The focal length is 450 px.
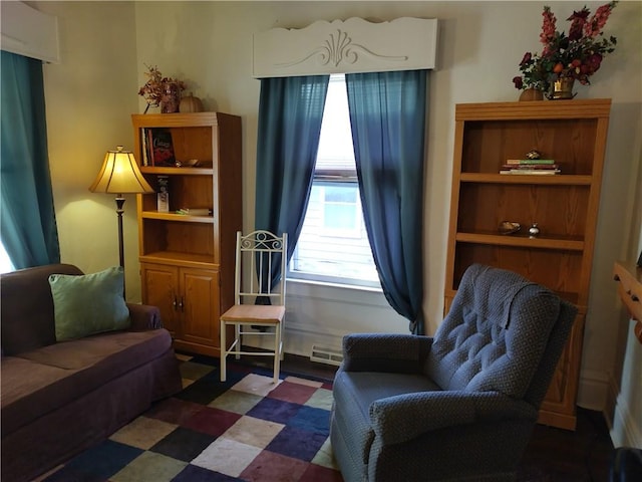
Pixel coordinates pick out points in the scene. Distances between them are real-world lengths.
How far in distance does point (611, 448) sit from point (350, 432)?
1548mm

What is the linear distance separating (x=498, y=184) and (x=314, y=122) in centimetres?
130

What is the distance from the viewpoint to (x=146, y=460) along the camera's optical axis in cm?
224

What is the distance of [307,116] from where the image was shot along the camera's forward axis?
322 centimetres

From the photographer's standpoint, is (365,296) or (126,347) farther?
(365,296)

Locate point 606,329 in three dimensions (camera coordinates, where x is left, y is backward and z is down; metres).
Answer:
(-1.73, -2.76, 0.54)

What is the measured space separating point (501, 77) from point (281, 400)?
2.42 m

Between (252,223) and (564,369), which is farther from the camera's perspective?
(252,223)

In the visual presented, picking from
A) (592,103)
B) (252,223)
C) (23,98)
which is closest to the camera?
(592,103)

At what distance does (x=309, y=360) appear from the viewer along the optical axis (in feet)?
11.3

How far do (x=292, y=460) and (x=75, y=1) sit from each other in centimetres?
331

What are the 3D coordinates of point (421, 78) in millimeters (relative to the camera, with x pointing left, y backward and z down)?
(-640, -2885, -1029)

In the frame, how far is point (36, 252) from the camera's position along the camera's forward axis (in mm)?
2947

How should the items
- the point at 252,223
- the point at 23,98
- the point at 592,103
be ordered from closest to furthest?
1. the point at 592,103
2. the point at 23,98
3. the point at 252,223

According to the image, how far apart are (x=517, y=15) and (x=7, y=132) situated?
10.4ft

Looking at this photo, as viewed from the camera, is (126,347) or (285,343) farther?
(285,343)

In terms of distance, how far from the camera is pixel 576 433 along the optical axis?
2553 mm

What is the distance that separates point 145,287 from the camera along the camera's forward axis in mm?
3635

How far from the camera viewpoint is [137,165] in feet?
11.3

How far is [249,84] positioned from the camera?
11.3ft

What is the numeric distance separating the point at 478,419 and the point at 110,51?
3560 mm

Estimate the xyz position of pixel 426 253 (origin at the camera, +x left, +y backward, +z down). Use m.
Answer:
(-0.72, -3.09, 0.09)

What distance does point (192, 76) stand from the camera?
3.62 metres
